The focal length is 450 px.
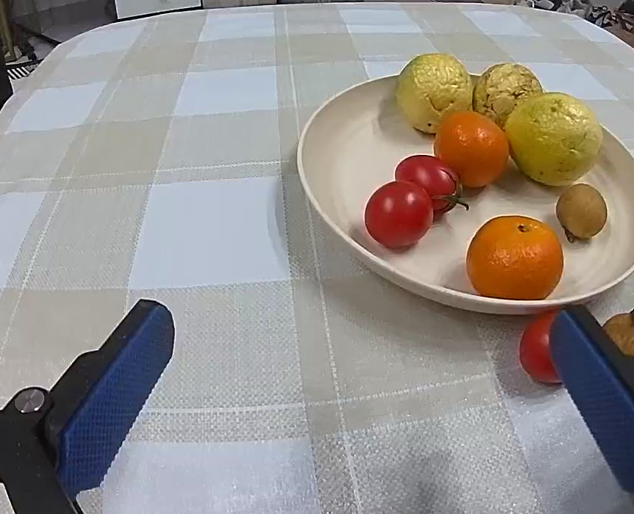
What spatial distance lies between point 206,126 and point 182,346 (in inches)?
7.42

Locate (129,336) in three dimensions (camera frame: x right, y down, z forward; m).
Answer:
(-0.041, 0.019, 0.094)

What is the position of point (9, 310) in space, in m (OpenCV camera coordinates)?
(-0.172, 0.038, 0.210)

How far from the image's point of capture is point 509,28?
48.8cm

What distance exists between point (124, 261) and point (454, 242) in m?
0.182

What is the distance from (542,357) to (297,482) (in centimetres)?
10.7

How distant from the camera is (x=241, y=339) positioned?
207mm

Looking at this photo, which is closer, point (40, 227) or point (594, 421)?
point (594, 421)

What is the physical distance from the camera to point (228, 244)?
0.247m

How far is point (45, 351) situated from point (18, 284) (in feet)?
0.179

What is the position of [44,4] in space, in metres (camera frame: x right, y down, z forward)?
(-1.623, -1.339, 1.942)

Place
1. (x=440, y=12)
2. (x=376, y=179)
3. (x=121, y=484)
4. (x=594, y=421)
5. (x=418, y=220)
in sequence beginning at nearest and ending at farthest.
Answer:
(x=594, y=421), (x=121, y=484), (x=418, y=220), (x=376, y=179), (x=440, y=12)

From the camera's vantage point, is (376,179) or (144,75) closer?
(376,179)

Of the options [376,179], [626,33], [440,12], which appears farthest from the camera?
[626,33]

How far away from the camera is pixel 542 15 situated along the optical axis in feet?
1.756

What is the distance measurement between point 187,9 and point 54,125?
1788 mm

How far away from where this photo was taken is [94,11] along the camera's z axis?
2.001 m

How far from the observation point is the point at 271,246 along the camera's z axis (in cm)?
24.6

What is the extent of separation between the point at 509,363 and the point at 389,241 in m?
0.084

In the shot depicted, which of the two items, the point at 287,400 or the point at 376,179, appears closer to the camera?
the point at 287,400

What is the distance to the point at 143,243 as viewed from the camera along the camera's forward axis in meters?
0.248

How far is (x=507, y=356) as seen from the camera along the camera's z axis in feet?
0.637

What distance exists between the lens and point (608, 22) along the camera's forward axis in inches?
61.30
